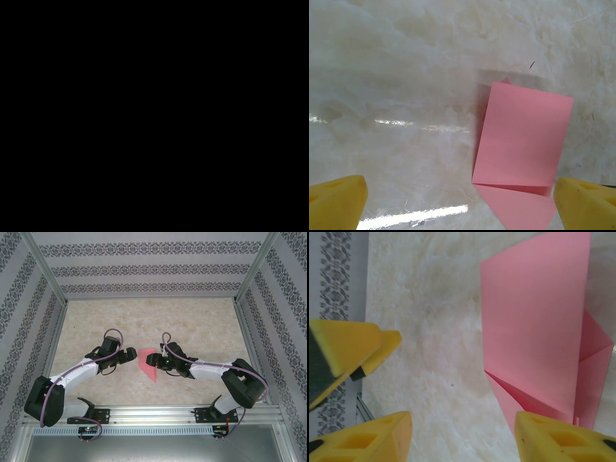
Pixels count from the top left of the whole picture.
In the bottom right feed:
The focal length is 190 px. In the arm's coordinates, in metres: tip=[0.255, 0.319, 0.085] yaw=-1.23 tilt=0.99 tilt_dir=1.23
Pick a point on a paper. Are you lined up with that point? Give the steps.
Paper: pixel (534, 328)
Where the gripper would land if lowered straight down: (534, 402)
Error right in the picture ≈ 0.005 m
Error up in the picture ≈ 0.055 m
Picture right, in the arm's axes = (cos(yaw), sin(yaw)) = (cos(-1.23), sin(-1.23)) = (0.334, -0.942)
Picture up, in the arm's axes = (-sin(yaw), cos(yaw)) = (0.942, 0.334)
Move = error right × picture right + error up × picture up = 0.005 × (0.334, -0.942) + 0.055 × (0.942, 0.334) = (0.053, 0.014) m
Target = tip + move = (0.255, 0.319) + (0.053, 0.014) = (0.308, 0.333) m
Distance to move = √(0.053² + 0.014²) = 0.055 m
Lined up (within 0.02 m)? 0.055 ≥ 0.02, so no
